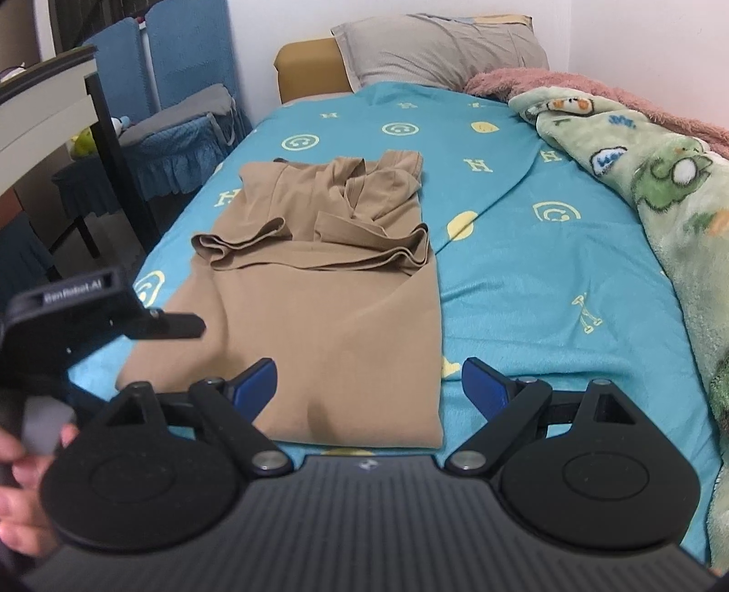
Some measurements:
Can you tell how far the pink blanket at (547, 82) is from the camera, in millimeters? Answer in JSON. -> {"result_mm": 626}
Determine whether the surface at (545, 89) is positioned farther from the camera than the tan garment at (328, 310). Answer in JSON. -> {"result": true}
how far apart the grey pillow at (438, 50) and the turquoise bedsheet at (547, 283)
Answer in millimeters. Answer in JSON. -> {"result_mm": 857}
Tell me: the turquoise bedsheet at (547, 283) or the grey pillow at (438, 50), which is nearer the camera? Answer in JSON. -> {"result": "turquoise bedsheet"}
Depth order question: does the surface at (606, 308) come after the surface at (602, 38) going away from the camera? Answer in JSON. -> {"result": false}
